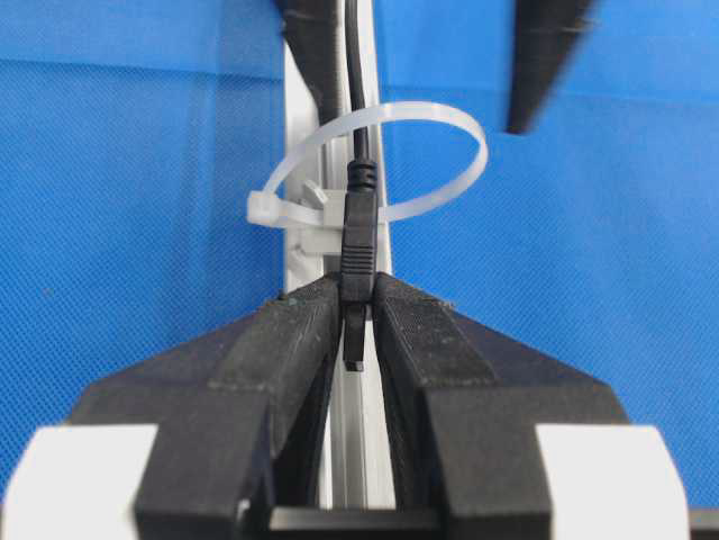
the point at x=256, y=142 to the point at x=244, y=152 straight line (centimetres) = 0.6
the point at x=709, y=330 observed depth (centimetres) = 23.0
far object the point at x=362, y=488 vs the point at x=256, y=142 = point at x=256, y=142
